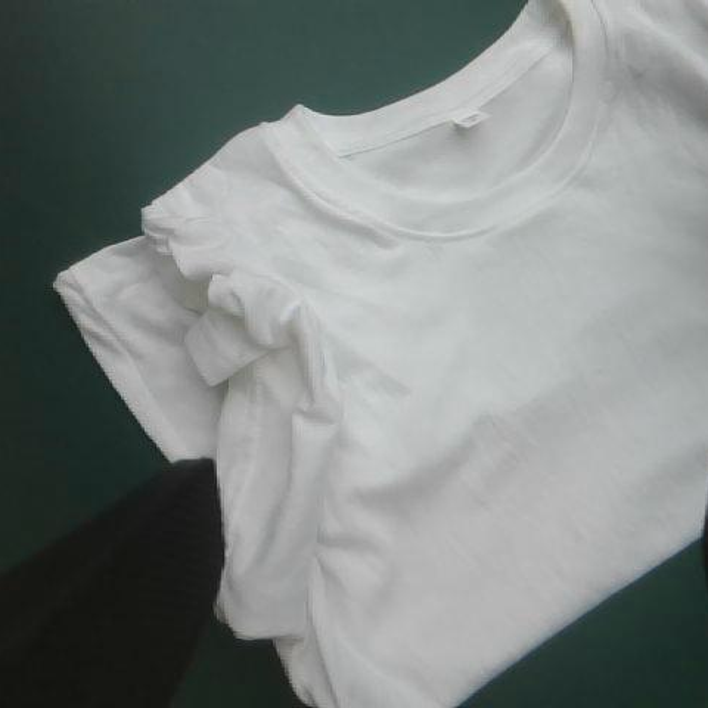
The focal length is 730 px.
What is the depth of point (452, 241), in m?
0.373
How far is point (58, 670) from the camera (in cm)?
7.5
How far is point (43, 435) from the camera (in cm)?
33.0
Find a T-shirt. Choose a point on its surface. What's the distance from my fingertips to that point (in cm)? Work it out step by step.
Where the fingertips would meet: at (472, 509), depth: about 12.0 cm
T-shirt: at (463, 325), depth: about 36.5 cm
Forward = object depth - fingertip depth = 36.5 - 12.0 = 24.5 cm
Right of the fingertips: about -0.1 cm
Down from the fingertips: about -2.8 cm
Total distance = sqrt(forward^2 + right^2 + down^2) = sqrt(24.5^2 + (-0.1)^2 + (-2.8)^2) = 24.7 cm
